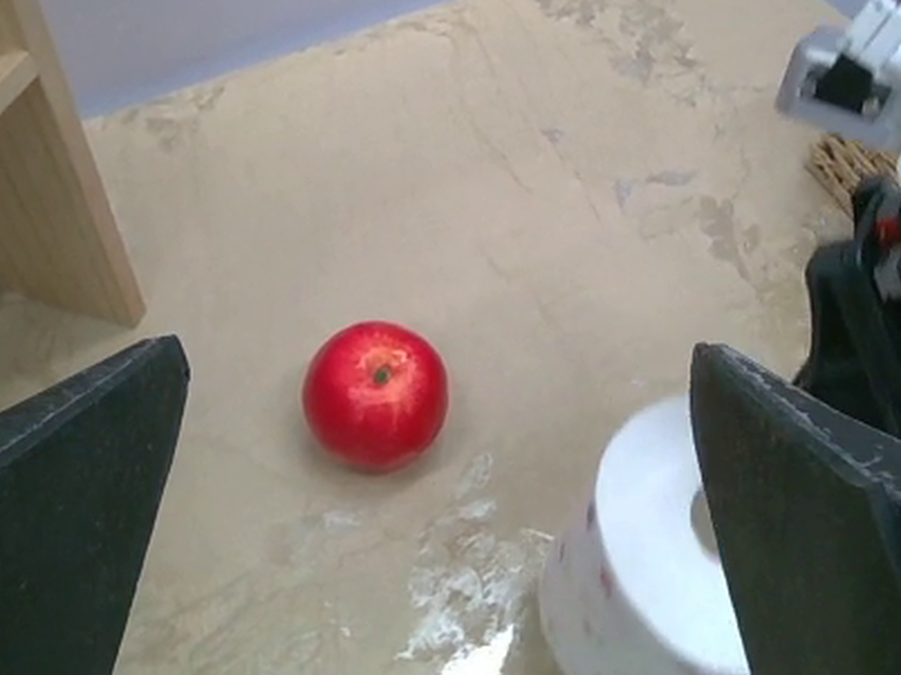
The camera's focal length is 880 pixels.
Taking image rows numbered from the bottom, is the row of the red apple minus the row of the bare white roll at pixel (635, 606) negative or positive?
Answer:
Positive
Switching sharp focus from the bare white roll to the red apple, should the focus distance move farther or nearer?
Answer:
Farther
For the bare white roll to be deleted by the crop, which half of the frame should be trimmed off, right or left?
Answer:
Right
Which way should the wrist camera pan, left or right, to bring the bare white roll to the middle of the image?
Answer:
Right
